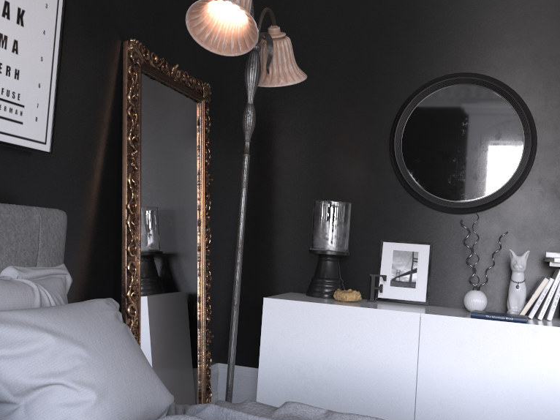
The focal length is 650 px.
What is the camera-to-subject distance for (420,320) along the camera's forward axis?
3.60 meters

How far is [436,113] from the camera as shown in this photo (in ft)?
14.0

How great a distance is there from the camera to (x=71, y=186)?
2908mm

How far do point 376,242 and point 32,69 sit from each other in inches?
101

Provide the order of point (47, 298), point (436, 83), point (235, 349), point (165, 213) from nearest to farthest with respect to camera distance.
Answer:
point (47, 298) < point (235, 349) < point (165, 213) < point (436, 83)

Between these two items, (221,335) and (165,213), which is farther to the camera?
(221,335)

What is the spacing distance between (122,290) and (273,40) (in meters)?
1.49

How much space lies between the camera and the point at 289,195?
15.0ft

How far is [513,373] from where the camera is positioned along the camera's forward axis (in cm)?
344

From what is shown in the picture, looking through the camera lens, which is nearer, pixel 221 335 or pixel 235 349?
pixel 235 349

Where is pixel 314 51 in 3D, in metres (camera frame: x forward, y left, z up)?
(4.58, -0.25, 1.12)

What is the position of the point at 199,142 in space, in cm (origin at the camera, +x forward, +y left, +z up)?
(402, 50, 42)

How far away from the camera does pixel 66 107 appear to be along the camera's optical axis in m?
2.85

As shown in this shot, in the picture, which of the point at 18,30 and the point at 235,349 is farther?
the point at 235,349

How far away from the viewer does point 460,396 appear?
3.52m

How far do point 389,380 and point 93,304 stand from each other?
6.72 ft

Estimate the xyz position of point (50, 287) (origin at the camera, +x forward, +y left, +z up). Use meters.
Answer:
(2.31, 0.82, -0.27)

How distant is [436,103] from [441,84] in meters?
0.13

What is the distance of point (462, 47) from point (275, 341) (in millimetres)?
2258

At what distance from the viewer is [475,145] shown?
4.18 metres

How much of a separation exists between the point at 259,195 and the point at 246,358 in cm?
115

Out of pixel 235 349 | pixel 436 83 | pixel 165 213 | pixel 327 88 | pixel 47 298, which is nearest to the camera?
pixel 47 298

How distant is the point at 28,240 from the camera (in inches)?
94.5
